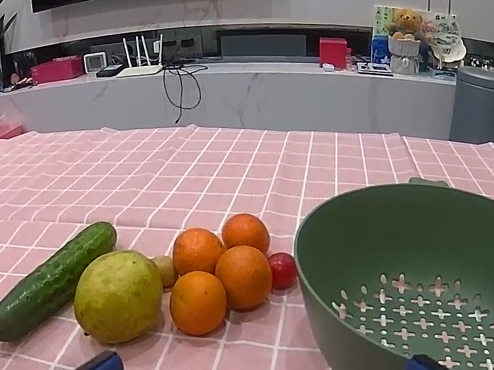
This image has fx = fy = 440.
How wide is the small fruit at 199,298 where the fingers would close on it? 42 mm
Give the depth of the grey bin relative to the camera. 1394 mm
